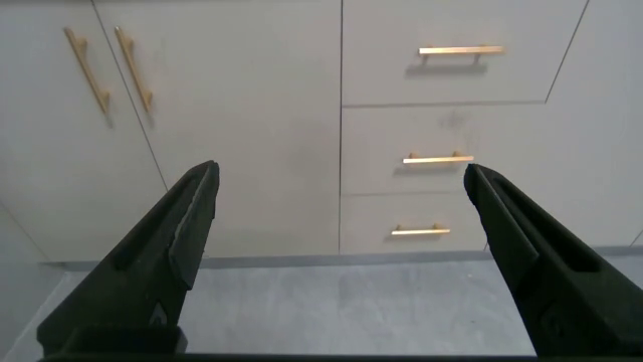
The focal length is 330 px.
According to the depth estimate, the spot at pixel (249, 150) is 65.1 centimeters from the camera.
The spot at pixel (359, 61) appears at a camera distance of 54.4 centimeters.
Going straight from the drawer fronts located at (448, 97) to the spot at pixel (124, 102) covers 58.9 centimeters.
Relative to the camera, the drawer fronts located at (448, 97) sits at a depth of 58.4 centimeters.
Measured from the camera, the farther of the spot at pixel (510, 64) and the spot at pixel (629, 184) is the spot at pixel (629, 184).
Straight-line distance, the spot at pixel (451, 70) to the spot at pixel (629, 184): 52.8 centimeters.
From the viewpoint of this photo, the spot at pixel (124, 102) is 59.5 centimeters away.
